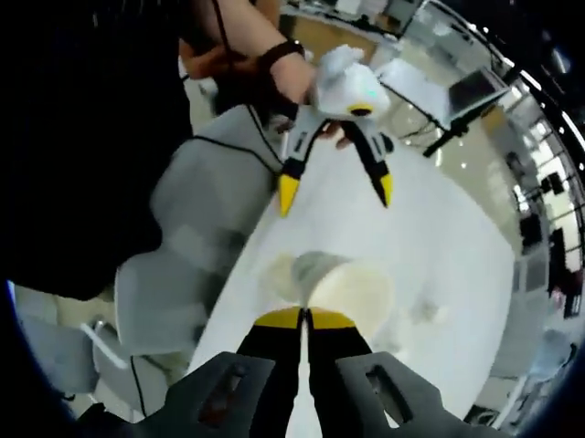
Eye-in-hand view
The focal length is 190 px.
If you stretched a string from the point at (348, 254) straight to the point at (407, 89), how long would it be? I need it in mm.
approx. 487 mm

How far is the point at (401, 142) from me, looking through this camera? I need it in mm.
approx. 515 mm

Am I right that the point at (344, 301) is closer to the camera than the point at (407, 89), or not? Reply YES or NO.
YES

